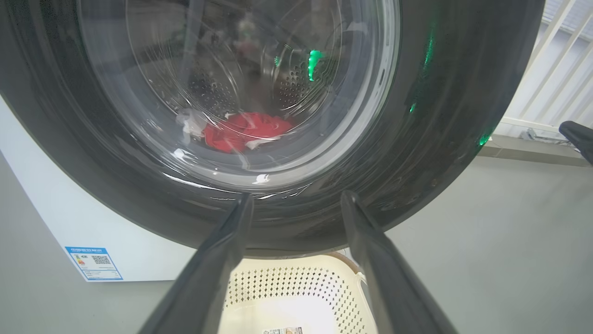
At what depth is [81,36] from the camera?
8.51 inches

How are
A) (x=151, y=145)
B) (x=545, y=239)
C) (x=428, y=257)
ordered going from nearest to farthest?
(x=151, y=145), (x=428, y=257), (x=545, y=239)

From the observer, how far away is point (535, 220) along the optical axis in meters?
0.938

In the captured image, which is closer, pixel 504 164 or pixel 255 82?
pixel 255 82

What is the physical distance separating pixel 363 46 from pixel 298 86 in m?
0.102

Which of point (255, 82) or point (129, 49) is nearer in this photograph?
point (129, 49)

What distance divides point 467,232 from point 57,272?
1.202 meters

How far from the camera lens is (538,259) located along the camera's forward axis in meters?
0.748

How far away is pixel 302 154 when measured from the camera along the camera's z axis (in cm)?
35.0

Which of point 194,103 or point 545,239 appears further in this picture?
point 545,239

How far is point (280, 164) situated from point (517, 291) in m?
0.801

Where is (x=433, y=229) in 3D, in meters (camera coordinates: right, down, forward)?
(0.486, 0.178, 0.789)

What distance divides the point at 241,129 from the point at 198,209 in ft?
0.460

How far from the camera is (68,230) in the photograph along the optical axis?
35.3 cm

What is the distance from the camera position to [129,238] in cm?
38.2

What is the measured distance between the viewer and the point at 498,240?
2.603ft

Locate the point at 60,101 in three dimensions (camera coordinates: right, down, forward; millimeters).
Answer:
(-250, -83, 224)

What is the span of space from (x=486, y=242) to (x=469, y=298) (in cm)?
30.5

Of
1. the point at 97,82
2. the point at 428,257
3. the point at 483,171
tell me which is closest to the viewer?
the point at 97,82

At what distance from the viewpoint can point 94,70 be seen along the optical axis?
236 mm

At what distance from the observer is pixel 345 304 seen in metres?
0.451

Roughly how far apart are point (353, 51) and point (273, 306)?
501 millimetres

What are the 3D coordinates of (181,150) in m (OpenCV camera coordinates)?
(-0.166, -0.041, 0.321)
